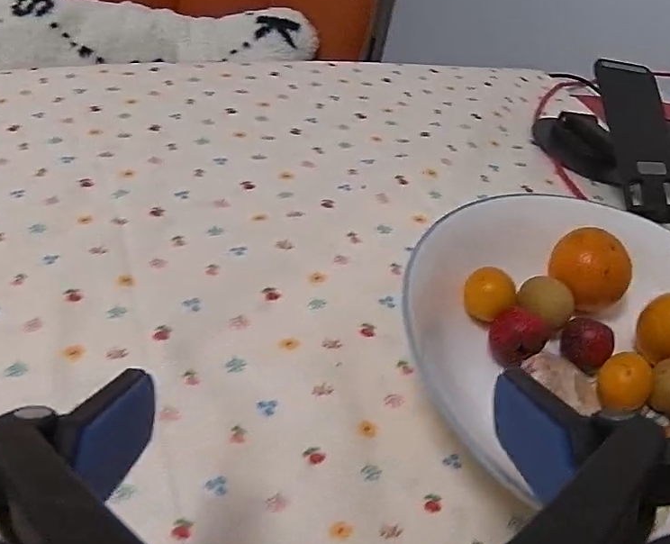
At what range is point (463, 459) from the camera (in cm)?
24.5

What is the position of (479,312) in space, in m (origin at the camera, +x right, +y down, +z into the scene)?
(0.062, 0.018, 0.286)

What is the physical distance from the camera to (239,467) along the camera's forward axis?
0.227 m

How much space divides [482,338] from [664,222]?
0.210 metres

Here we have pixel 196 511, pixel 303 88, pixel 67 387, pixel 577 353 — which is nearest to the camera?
pixel 196 511

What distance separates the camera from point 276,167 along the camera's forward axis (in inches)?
14.94

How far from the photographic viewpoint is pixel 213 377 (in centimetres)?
25.5

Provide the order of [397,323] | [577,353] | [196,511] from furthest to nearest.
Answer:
[397,323] > [577,353] > [196,511]

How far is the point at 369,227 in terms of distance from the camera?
13.73 inches

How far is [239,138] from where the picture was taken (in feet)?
1.309

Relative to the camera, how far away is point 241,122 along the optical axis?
0.416 meters

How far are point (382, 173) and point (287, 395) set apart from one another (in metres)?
0.174

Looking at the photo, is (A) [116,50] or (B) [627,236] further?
(A) [116,50]

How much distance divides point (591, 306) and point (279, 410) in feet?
0.507

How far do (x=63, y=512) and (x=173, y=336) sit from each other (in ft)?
0.647

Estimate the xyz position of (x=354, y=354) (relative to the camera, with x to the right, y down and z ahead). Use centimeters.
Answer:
(0.8, 3.4, 27.8)

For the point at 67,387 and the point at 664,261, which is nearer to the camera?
the point at 67,387

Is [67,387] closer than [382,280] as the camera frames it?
Yes

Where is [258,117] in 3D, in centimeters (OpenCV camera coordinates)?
(-4.9, -9.9, 42.3)

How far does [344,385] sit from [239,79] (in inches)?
10.93

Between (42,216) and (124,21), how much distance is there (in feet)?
1.405

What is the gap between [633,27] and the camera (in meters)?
1.033

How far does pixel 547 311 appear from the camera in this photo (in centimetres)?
28.4
